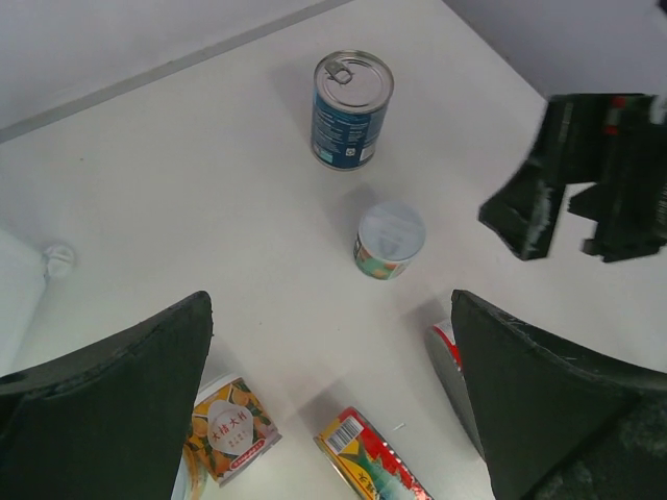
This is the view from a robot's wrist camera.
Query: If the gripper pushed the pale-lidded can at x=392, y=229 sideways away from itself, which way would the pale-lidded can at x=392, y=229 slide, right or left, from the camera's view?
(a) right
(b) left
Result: a
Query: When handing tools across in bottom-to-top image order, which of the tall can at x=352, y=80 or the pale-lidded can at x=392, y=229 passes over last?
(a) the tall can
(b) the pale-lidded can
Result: a
